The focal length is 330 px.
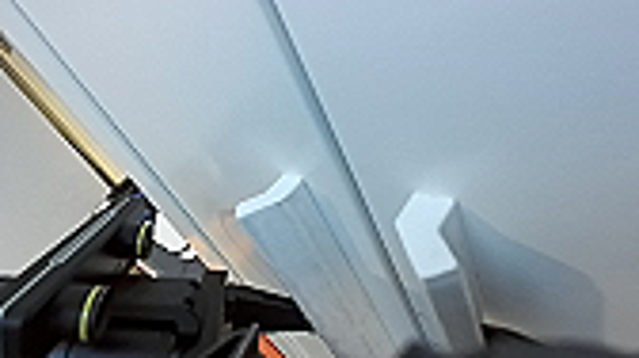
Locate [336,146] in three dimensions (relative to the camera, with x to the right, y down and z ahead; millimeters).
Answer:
(10, -14, 132)

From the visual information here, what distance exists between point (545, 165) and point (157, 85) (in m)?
0.209

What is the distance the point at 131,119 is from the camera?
303 mm

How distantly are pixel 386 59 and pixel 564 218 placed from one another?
2.50 inches

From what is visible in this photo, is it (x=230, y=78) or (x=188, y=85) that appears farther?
(x=188, y=85)

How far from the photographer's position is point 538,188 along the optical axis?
0.283 ft

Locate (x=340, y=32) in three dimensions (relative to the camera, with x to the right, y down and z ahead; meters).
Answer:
(0.008, -0.042, 0.093)

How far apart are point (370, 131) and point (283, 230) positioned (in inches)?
2.83

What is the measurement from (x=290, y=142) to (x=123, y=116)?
236mm

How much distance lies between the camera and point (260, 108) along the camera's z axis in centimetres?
14.9

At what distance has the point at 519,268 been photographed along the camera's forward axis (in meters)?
0.109

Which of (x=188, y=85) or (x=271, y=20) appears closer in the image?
(x=271, y=20)

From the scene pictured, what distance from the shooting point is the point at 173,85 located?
0.641ft

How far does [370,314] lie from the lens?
0.204 meters

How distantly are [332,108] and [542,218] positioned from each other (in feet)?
0.233

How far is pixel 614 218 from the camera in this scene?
0.079 m

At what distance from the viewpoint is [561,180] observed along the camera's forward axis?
0.081 metres

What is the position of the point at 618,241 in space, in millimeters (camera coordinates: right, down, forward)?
(77, 15, 82)

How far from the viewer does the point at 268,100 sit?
0.141m

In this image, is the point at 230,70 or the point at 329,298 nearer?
the point at 230,70

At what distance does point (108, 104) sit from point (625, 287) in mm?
378

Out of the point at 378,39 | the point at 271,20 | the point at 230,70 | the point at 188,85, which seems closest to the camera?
the point at 378,39

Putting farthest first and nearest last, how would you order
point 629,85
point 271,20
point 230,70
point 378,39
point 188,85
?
point 188,85 > point 230,70 > point 271,20 > point 378,39 > point 629,85
